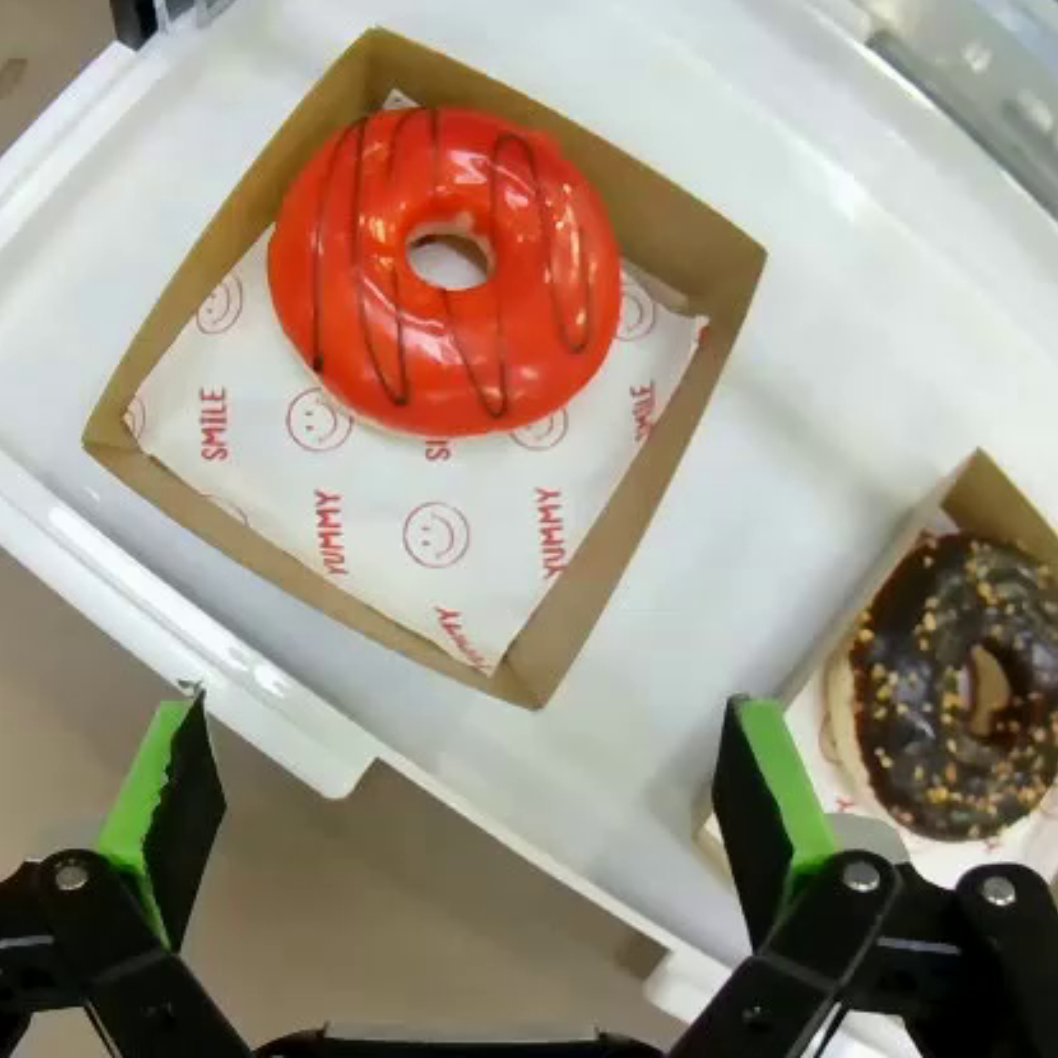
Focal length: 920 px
(1) To bring the red glazed donut seen at (427,358) to the chocolate donut seen at (959,766), should the robot move it toward the left or the right side of the image?
Solution: right
(2) Going by the picture alone, is the chocolate donut seen at (959,766) up or down from the red glazed donut seen at (427,358)? One word.
Solution: down
(3) Is the red glazed donut seen at (427,358) narrow enough for the jaws at an opening of 21 cm? (Y/N)
Solution: Y
